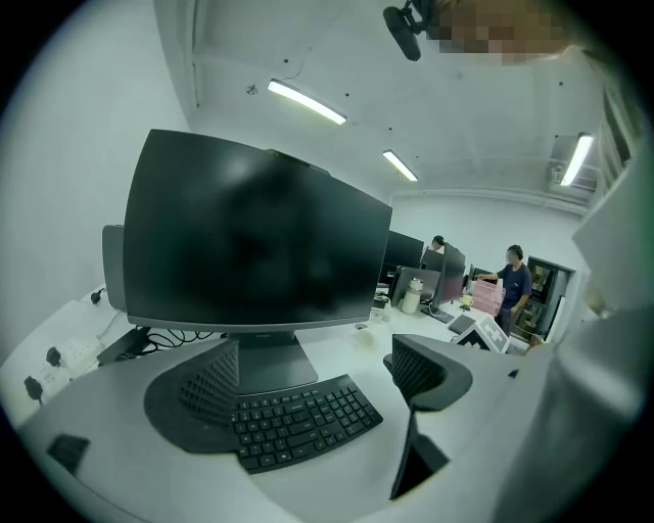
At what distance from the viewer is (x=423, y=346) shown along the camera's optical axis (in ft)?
0.20

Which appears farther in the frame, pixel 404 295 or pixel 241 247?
pixel 404 295

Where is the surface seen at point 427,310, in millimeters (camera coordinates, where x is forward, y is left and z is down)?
(872, -666, 307)

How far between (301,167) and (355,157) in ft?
13.24

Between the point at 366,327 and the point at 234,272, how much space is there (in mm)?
546

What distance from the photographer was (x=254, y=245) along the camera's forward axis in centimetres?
23.6

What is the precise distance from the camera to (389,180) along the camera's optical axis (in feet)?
13.13

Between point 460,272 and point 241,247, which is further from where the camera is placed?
point 460,272

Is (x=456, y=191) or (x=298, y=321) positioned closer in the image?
(x=298, y=321)

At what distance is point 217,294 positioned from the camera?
0.22 metres

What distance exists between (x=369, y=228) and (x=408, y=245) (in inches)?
34.19

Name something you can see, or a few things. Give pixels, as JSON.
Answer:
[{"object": "keyboard", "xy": [302, 419]}]

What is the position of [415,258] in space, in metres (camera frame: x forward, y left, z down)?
(1.095, -0.698, -0.030)

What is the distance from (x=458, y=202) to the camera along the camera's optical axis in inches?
113.43

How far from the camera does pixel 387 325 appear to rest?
61.0 cm

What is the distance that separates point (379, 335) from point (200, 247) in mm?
526

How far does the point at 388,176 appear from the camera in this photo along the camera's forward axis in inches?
151.43

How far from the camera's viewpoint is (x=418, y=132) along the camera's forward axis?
2076mm
